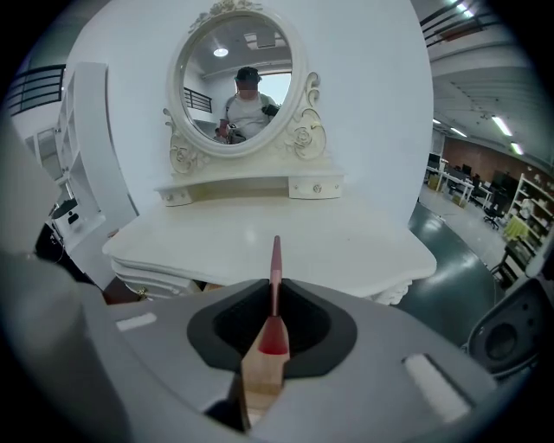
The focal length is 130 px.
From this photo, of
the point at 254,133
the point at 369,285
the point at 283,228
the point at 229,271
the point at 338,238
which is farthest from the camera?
the point at 254,133

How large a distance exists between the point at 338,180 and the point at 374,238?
0.217 meters

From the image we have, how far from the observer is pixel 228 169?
0.497 meters

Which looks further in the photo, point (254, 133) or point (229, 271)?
point (254, 133)

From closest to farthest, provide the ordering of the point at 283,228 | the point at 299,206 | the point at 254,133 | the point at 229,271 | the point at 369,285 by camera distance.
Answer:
the point at 369,285 < the point at 229,271 < the point at 283,228 < the point at 299,206 < the point at 254,133

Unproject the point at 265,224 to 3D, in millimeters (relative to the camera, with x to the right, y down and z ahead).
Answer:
(-32, 12, 328)

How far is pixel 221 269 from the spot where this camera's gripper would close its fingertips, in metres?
0.158

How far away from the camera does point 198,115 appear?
0.409 metres

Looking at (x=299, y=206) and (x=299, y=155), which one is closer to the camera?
(x=299, y=206)

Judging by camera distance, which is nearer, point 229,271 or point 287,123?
point 229,271

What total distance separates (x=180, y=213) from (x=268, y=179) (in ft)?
1.204

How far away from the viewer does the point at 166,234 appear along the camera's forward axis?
318mm

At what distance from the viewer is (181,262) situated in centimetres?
23.5

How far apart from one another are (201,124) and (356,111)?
24.00 inches

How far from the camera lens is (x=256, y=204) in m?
0.423

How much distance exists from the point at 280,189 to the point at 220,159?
10.86 inches

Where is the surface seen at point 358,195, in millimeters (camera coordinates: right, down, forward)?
(294, -89, 428)

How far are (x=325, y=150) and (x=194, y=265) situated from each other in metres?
0.533

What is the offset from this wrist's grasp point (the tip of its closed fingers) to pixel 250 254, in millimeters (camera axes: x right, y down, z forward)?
(-46, 16, 142)

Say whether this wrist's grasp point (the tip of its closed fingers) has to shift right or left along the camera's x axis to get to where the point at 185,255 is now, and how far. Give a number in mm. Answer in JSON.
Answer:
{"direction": "left", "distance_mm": 197}

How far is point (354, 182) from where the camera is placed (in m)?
0.498

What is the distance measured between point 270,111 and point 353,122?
310mm

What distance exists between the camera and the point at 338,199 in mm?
409

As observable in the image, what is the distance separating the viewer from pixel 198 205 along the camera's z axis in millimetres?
458

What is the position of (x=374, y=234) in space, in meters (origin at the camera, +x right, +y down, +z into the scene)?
(0.220, 0.033, 0.259)

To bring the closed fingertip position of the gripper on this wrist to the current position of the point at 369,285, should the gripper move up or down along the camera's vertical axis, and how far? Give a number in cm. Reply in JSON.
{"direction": "down", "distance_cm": 5.1}

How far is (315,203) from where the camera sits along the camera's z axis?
39.7cm
